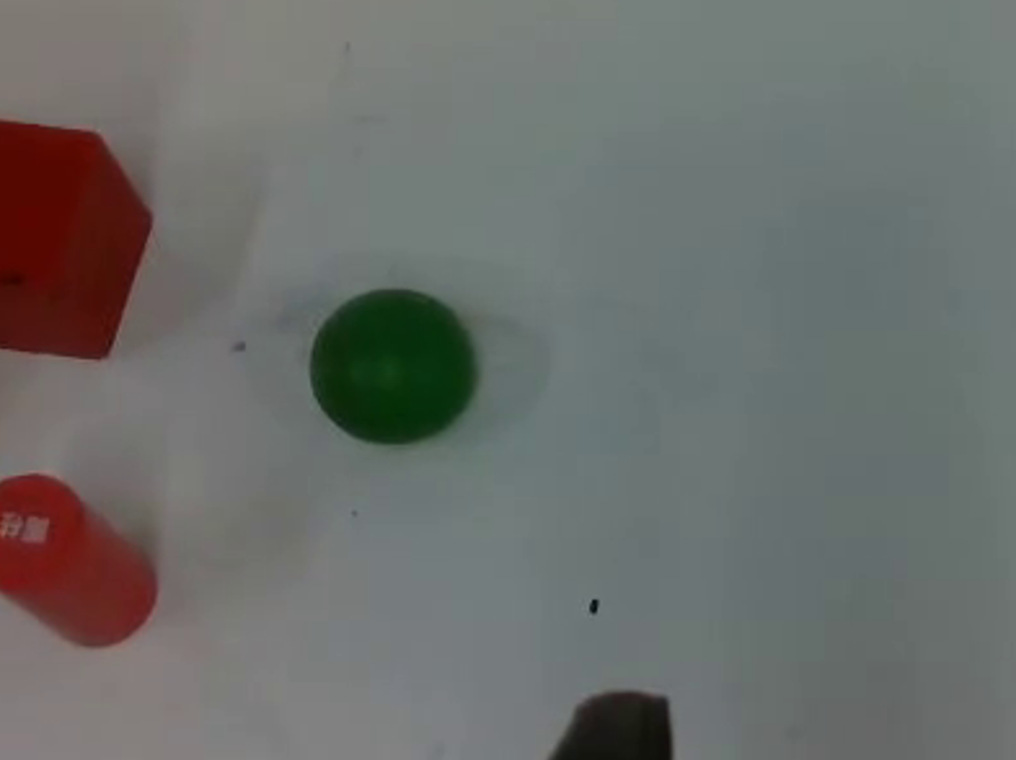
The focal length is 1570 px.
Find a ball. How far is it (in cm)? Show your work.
Pixel: (391, 365)
Opposite edges: (312, 358), (477, 375)
Span in the image = √((477 − 312)² + (375 − 358)²) = 166 px
Physical span ≈ 4.3 cm
Distance = focal length × physical span / span in the image = 1570 × 4.3 / 166 = 40.7 cm
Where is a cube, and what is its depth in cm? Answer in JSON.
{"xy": [21, 233], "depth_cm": 41.4}
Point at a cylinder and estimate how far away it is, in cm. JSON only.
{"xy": [58, 557], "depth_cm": 37.0}
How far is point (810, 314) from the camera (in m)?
0.469
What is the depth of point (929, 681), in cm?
42.4
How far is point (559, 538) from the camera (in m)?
0.437
